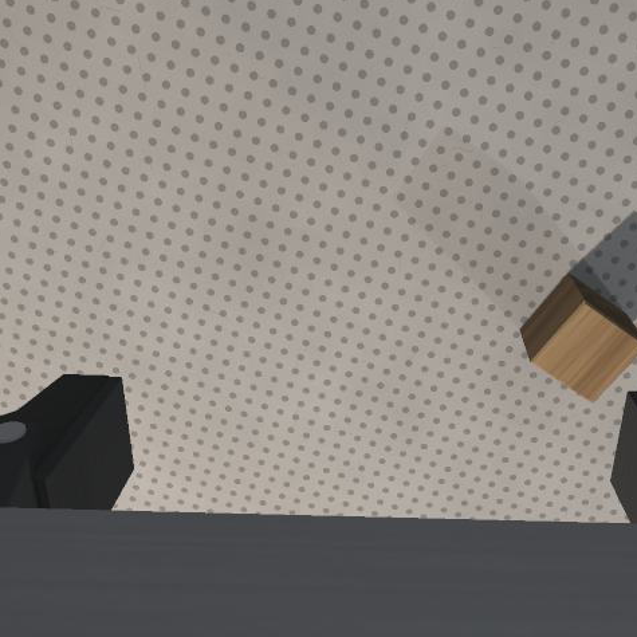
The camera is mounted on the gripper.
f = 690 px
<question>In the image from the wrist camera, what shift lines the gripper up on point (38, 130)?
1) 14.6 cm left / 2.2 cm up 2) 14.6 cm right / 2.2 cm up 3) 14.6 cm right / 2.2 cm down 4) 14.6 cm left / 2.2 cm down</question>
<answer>1</answer>
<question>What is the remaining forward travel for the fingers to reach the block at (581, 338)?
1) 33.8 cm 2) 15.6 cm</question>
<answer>2</answer>
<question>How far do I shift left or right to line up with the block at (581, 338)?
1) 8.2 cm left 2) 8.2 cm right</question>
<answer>2</answer>
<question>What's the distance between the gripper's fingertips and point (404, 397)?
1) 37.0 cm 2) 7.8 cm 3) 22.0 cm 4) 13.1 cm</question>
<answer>3</answer>
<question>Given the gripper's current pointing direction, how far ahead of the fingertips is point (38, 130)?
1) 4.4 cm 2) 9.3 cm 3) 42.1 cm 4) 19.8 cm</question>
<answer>4</answer>
